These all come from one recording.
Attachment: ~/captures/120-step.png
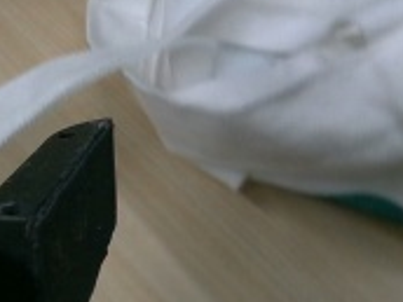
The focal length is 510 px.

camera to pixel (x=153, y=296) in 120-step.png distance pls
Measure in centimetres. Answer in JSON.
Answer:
{"estimate_cm": 17.6}
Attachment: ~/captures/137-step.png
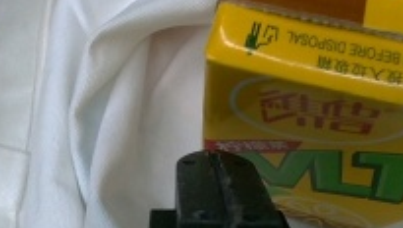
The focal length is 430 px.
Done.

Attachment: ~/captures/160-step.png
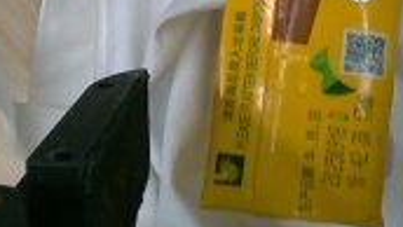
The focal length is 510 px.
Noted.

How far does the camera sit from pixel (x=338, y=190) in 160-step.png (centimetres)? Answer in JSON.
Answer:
{"estimate_cm": 10.8}
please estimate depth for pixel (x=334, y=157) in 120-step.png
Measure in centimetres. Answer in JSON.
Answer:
{"estimate_cm": 13.5}
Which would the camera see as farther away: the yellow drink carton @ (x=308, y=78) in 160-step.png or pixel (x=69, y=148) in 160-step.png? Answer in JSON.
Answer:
{"estimate": "yellow drink carton @ (x=308, y=78) in 160-step.png"}
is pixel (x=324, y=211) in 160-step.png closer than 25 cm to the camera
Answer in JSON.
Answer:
{"estimate": true}
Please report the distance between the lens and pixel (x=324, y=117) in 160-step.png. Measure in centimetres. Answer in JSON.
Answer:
{"estimate_cm": 10.8}
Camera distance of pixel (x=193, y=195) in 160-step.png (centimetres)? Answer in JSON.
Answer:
{"estimate_cm": 18.4}
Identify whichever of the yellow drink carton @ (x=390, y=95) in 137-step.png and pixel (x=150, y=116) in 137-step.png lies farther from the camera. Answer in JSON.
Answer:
{"estimate": "pixel (x=150, y=116) in 137-step.png"}
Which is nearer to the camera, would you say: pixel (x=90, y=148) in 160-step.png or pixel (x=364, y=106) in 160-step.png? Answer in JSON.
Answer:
{"estimate": "pixel (x=90, y=148) in 160-step.png"}
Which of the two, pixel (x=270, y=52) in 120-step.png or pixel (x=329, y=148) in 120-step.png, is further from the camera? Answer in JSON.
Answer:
{"estimate": "pixel (x=270, y=52) in 120-step.png"}
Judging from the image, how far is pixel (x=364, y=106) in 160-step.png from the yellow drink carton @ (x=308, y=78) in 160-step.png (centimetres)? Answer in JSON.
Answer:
{"estimate_cm": 1.3}
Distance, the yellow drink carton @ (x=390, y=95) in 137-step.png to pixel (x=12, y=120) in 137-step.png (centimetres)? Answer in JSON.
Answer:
{"estimate_cm": 15.0}
